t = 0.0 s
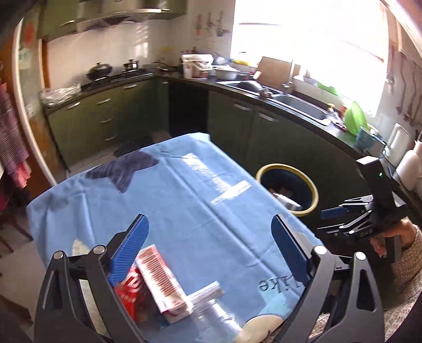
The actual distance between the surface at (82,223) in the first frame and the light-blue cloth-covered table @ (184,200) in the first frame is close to 0.26 m.
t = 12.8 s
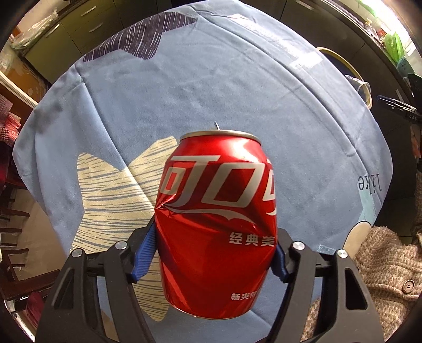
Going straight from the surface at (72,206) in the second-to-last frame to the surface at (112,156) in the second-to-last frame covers 1.52 m.
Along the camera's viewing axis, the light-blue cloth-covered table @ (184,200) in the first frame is 0.36 m out.
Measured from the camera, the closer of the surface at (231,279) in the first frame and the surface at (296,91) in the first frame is the surface at (231,279) in the first frame.
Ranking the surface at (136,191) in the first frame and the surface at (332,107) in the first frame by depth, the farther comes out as the surface at (332,107) in the first frame.
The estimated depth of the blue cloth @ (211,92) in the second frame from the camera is 0.17 m.
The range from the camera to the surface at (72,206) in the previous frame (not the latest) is 0.30 m.
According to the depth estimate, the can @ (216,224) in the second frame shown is 0.08 m from the camera.
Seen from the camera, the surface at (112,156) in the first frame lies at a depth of 1.60 m.
